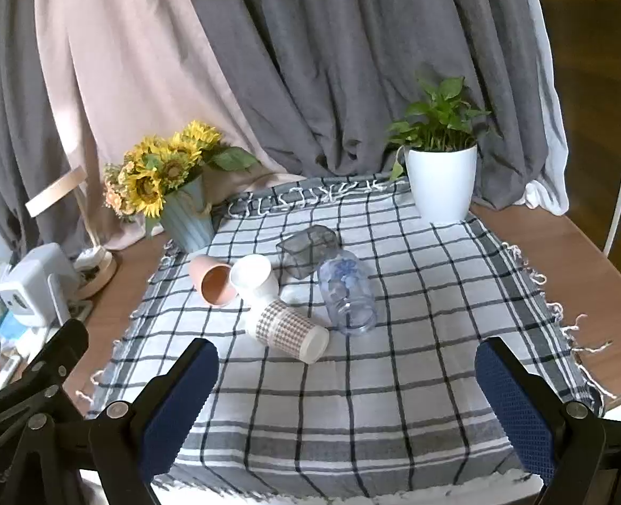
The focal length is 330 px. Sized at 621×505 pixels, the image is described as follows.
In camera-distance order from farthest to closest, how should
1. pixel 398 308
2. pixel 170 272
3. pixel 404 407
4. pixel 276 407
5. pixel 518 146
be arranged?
pixel 170 272 → pixel 518 146 → pixel 398 308 → pixel 276 407 → pixel 404 407

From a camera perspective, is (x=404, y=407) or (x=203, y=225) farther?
(x=203, y=225)

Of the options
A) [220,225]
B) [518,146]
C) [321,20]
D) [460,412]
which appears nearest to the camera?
[460,412]

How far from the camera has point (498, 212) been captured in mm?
585

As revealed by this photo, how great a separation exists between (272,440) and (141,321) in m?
0.364

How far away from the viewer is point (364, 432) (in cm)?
30.9

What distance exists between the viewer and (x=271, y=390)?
1.256ft

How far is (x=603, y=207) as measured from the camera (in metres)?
0.389

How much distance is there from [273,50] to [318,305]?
50.8 cm

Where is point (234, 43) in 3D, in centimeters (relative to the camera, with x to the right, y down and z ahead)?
(-16.7, -42.5, 56.5)

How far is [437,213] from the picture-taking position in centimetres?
57.7

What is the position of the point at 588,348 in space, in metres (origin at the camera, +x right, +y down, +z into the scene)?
(0.346, 0.126, 0.290)

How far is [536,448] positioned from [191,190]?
2.237 feet

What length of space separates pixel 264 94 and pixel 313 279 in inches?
15.65

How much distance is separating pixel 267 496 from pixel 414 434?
10.21 inches

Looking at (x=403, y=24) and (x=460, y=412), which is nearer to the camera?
(x=460, y=412)

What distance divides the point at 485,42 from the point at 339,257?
0.449 metres

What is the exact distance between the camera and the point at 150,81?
2.044 feet

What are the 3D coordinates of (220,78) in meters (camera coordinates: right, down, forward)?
(-0.221, -0.405, 0.674)

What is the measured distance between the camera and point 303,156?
0.726 m

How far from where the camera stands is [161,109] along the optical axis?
66.8cm

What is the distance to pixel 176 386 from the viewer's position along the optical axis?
85 mm
